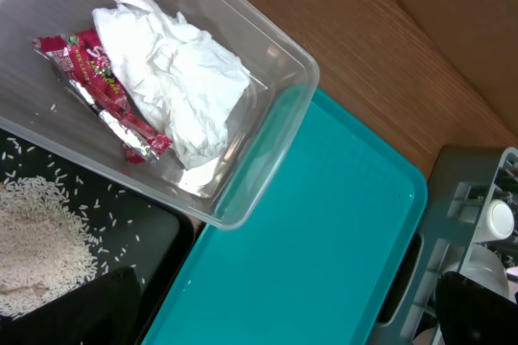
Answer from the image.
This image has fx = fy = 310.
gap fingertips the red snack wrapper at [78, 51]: 29.3 centimetres
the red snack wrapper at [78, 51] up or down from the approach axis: up
